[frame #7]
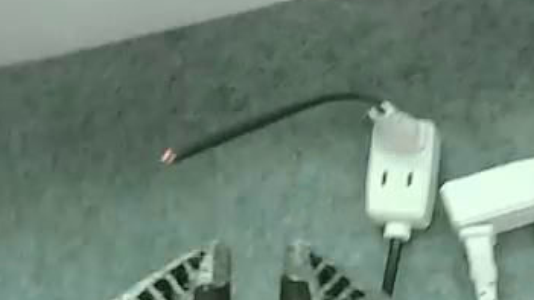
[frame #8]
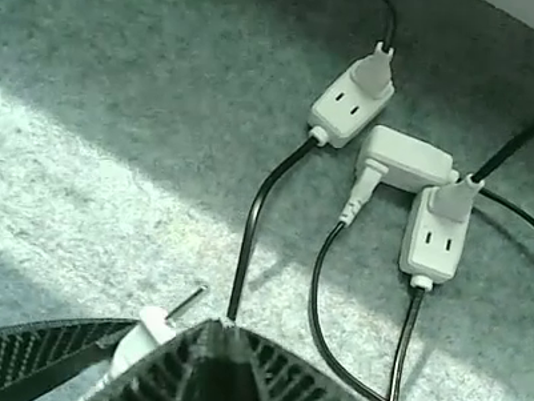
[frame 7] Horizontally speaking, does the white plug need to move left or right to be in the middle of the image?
left

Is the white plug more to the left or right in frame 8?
right

